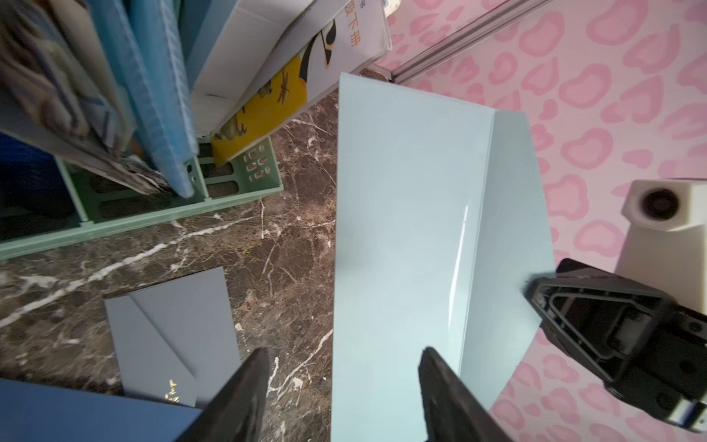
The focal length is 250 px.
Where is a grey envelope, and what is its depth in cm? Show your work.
Position in the image: (173, 332)
Opposite edges: (163, 283), (188, 405)
Apparent size = sqrt((188 - 163)^2 + (405 - 283)^2) = 125 px
Actual size: about 13.2 cm
Distance = focal length * actual size / apparent size = 250 * 13.2 / 125 = 26.4 cm
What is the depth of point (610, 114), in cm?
45.1
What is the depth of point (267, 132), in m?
0.229
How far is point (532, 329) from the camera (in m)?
0.170
